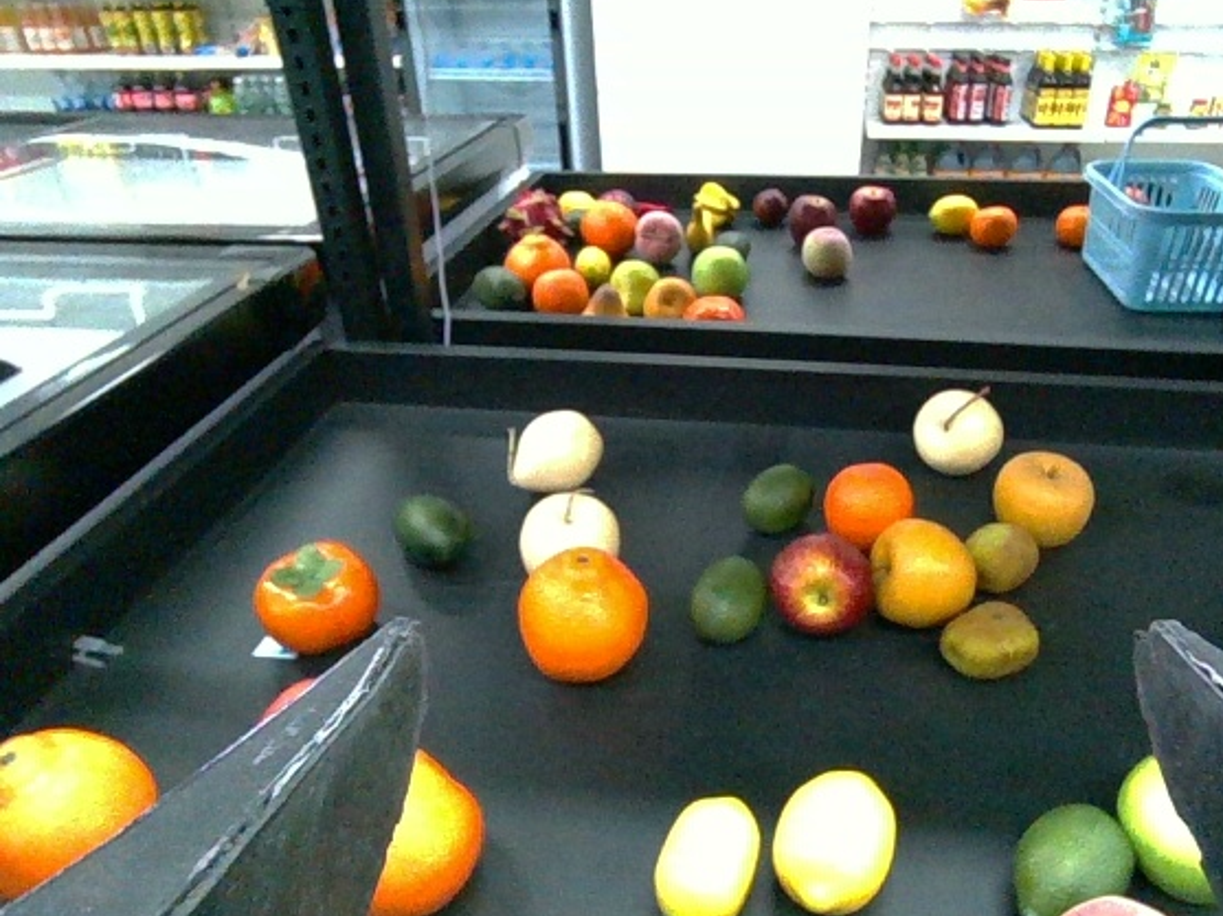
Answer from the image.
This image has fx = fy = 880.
The lemon width? In inches, please. Roughly is fine.
Probably around 3 inches.

Tell me the distance from the camera to the lemon. In inches, please. Roughly is fine.
Approximately 20 inches.

How far does the orange located at (582, 613) sit from the lemon located at (837, 844)? In inches, please. Roughly is fine.
Approximately 9 inches.

Please report the distance between the lens and the orange. In inches, please. Roughly is fine.
It's 25 inches away.

